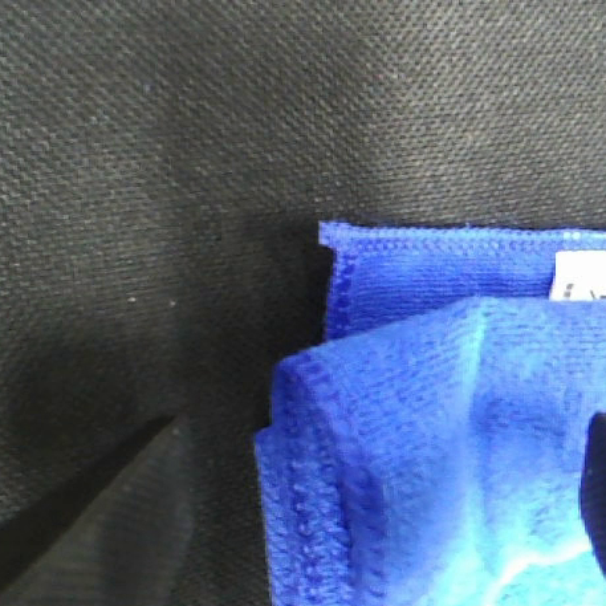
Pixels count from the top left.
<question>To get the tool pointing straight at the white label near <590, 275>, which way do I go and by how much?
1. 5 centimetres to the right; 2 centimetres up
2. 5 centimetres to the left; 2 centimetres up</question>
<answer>1</answer>
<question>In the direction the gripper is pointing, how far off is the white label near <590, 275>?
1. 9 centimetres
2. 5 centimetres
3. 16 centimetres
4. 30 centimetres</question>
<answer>2</answer>
